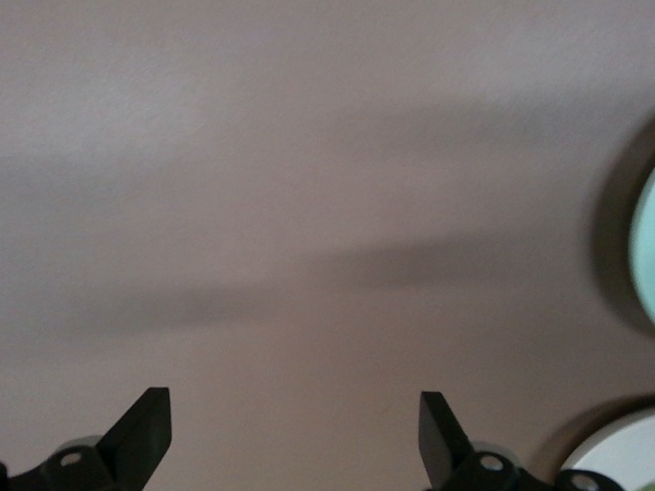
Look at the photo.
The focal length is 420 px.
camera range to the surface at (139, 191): 28.2 cm.
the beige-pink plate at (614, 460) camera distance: 34.6 cm.
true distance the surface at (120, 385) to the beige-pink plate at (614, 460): 40.5 cm.
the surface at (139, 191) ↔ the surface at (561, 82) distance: 28.2 cm.
